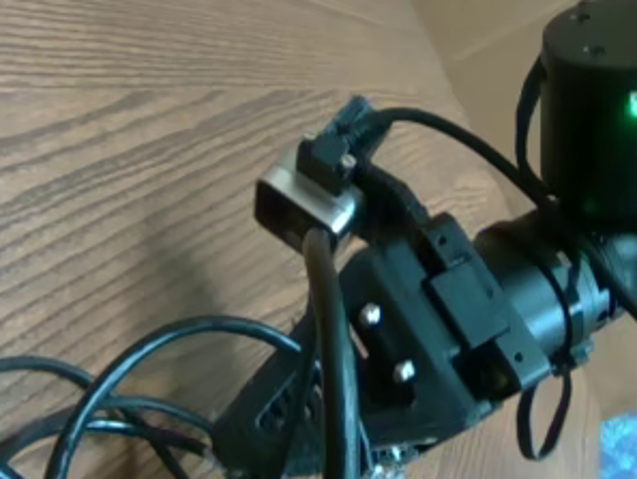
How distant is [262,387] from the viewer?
21.6 centimetres

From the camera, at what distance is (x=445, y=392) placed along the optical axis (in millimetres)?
207

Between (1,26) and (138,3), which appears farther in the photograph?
(138,3)

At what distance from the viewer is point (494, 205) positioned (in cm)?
96.7

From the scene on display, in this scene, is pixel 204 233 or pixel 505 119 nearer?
pixel 204 233

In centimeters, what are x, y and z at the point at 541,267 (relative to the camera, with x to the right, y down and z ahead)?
(7.9, 1.0, 24.2)

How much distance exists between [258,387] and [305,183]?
0.086 m

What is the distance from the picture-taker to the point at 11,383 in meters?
0.225

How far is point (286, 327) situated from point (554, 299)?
173 millimetres

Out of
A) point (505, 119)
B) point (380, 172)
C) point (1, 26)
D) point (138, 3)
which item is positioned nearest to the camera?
point (380, 172)

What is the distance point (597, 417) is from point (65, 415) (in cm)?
95.2

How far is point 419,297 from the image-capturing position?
21.7cm

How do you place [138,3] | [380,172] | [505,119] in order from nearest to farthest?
[380,172]
[138,3]
[505,119]

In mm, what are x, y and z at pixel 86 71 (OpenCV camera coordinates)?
(-105, -75, 325)

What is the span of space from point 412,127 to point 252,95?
335mm

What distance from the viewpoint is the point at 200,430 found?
28.8cm

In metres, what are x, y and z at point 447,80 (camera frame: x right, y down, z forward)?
(0.194, -0.236, 1.047)

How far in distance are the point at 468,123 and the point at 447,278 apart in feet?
2.903

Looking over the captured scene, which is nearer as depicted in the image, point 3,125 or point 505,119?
point 3,125

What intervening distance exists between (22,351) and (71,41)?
156 mm

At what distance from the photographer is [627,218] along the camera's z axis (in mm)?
246

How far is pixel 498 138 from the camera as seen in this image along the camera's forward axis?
1.051 m

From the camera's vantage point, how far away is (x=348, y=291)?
0.219m
